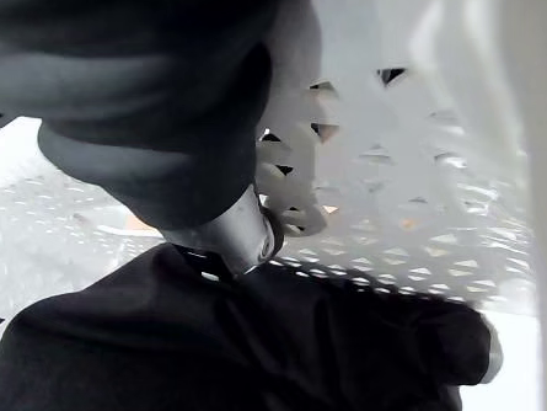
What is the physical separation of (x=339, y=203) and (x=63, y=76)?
0.084 m

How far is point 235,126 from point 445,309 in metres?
0.182

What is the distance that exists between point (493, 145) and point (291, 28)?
0.195 ft

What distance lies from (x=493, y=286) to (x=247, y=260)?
0.130m

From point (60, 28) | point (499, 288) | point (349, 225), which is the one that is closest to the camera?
point (60, 28)

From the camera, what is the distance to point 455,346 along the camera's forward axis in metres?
0.193

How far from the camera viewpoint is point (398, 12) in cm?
6.7

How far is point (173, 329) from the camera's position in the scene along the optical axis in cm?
13.8

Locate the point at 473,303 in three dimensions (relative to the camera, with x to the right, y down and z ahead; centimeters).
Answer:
(10.7, 5.2, 19.7)

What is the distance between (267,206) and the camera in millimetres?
110

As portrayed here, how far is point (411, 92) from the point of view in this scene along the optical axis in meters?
0.083

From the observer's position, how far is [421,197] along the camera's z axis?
0.115 m

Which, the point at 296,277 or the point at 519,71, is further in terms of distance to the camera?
the point at 296,277

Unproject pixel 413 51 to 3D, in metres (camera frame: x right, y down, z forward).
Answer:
(0.029, -0.032, 0.074)

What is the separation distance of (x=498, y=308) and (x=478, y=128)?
5.94 inches

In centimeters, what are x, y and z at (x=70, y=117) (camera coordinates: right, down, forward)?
(-3.8, -1.6, 7.0)

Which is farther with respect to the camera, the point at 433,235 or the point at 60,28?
the point at 433,235

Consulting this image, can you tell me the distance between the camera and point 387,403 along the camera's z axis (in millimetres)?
171

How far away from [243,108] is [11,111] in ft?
0.144

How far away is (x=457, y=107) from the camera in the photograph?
8.4 centimetres

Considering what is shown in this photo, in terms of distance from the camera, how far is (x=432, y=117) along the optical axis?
0.089m

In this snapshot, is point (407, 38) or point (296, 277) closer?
point (407, 38)

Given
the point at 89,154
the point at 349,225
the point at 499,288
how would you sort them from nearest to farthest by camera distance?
the point at 89,154 → the point at 349,225 → the point at 499,288
